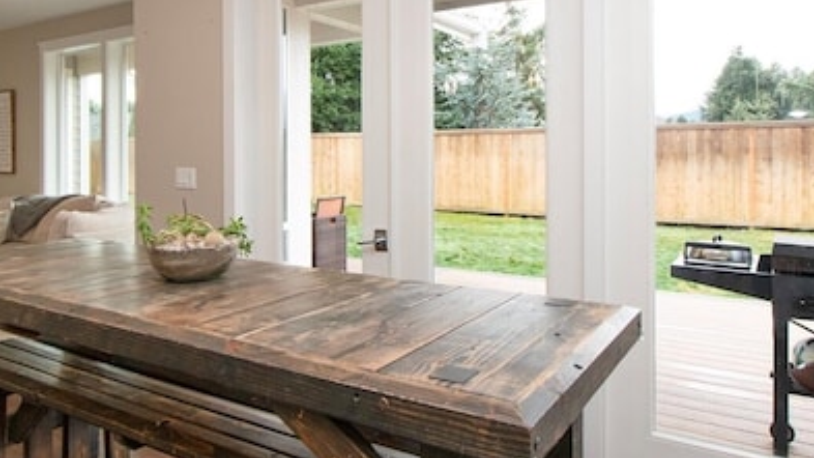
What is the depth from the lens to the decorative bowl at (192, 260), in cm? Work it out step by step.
Edges: (148, 259), (237, 255)
Physical size across the line of sight ≈ 23.7 cm
Size in pixels = √((237 − 148)² + (259 − 255)²) = 89 px
Focal length ≈ 620 px
Distance from the camera = focal length × physical size / size in pixels = 620 × 23.7 / 89 = 165.1 cm
